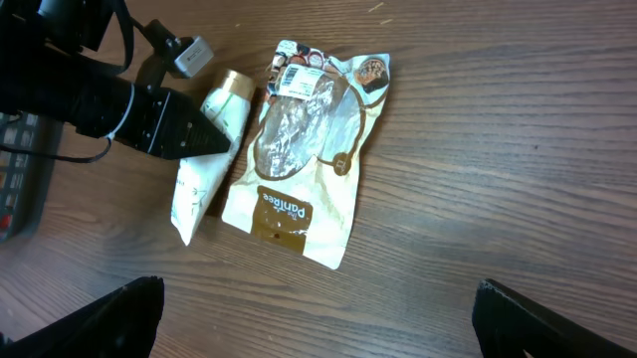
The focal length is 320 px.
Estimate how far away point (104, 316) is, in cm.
7.1
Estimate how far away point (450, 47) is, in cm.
32.4
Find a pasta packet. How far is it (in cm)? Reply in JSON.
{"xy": [291, 203], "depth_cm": 35.6}
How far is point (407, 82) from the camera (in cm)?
33.8
